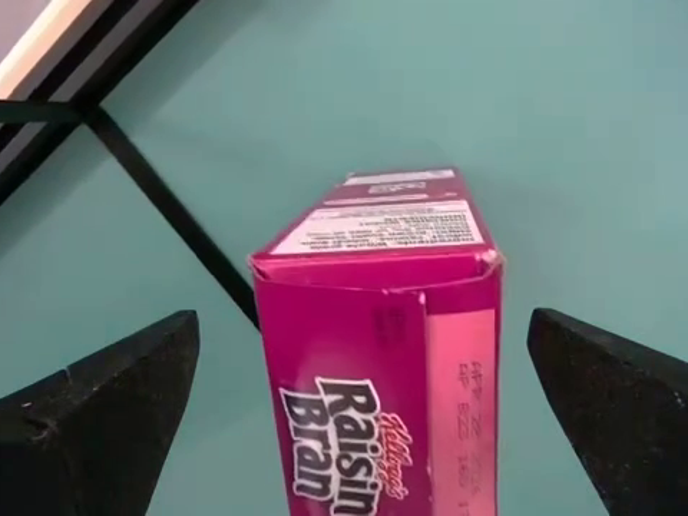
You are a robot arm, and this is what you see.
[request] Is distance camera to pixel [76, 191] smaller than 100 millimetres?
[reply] no
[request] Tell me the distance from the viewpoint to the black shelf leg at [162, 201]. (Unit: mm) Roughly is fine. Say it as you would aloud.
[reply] two hundred twenty-seven millimetres
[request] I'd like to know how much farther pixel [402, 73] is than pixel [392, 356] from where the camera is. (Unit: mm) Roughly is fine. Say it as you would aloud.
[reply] one hundred nine millimetres
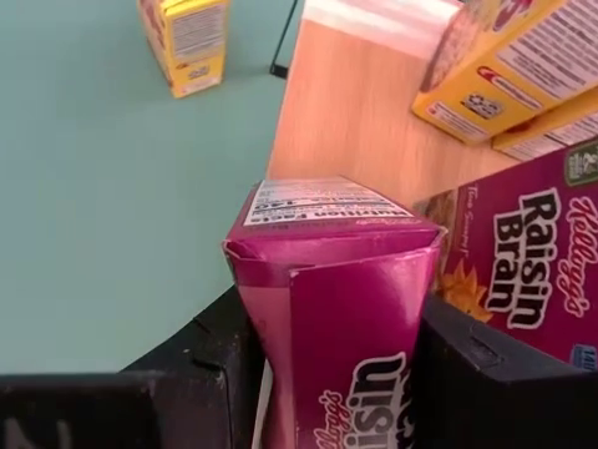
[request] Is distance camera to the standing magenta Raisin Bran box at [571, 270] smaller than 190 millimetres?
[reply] yes
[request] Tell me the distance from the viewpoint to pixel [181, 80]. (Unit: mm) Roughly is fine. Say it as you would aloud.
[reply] three hundred twenty-seven millimetres
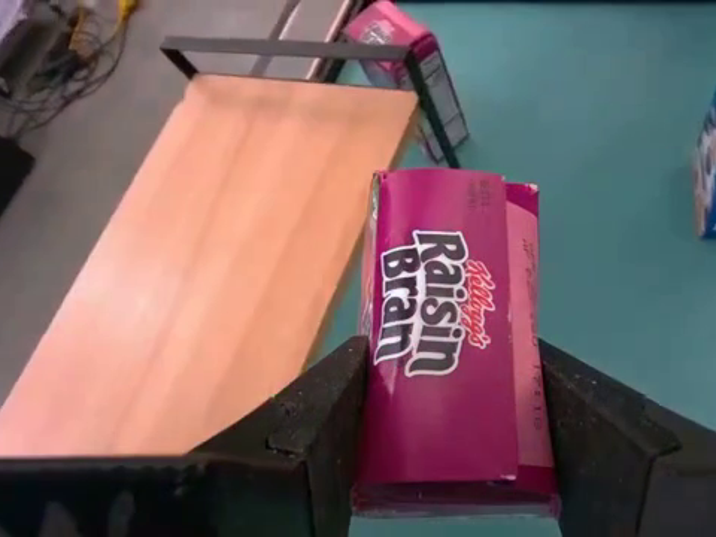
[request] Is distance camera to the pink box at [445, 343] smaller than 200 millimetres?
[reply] yes
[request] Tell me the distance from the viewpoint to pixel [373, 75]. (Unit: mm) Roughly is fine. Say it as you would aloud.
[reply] three hundred eighty-four millimetres
